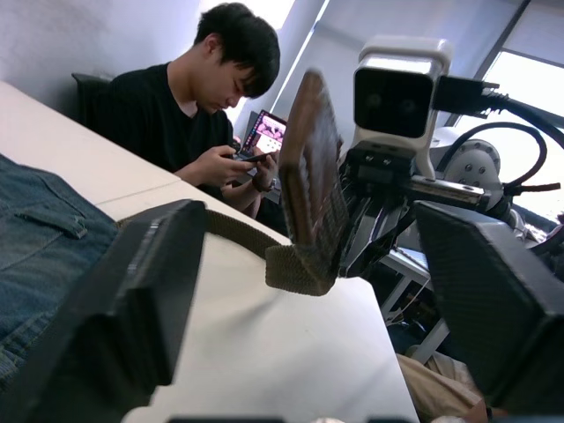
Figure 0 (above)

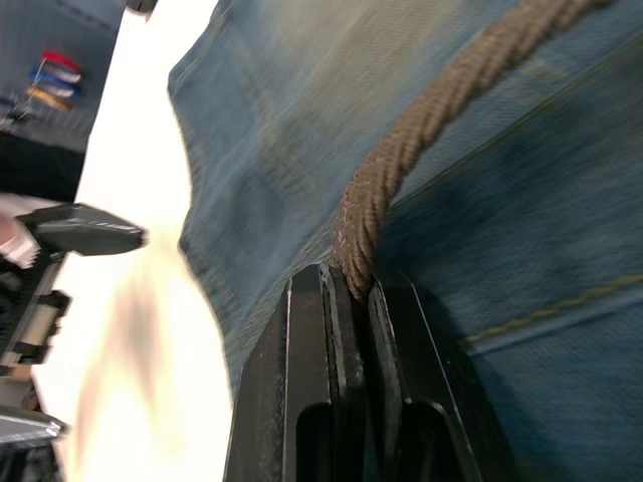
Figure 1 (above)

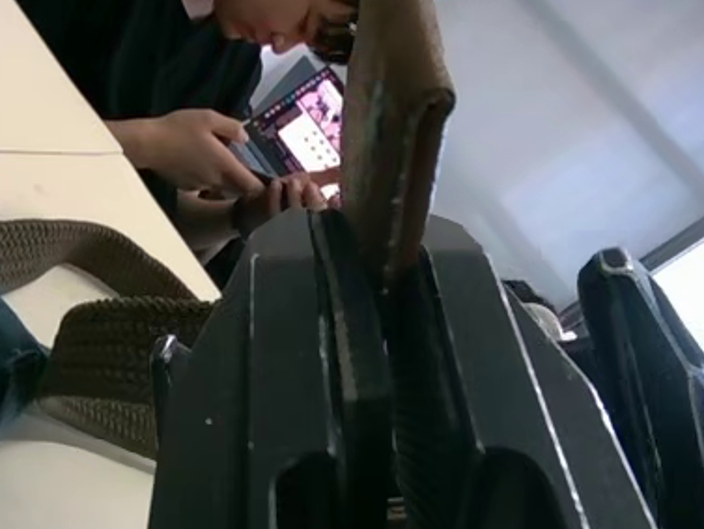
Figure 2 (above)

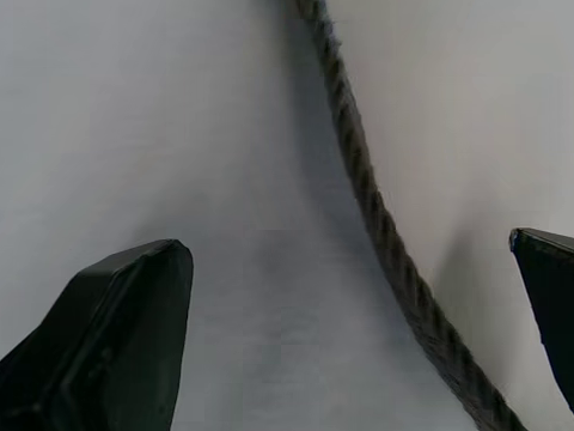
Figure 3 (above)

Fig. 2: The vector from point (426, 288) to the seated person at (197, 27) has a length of 904mm.
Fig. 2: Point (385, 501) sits 66mm from the camera.
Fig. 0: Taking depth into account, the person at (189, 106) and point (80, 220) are 685mm apart.
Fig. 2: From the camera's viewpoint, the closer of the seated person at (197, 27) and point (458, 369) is point (458, 369).
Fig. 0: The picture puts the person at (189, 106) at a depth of 920mm.
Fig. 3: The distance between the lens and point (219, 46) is 116mm.
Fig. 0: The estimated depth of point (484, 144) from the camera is 265mm.
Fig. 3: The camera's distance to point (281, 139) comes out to 112mm.
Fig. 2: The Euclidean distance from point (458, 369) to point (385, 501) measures 14mm.
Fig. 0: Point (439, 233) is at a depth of 90mm.
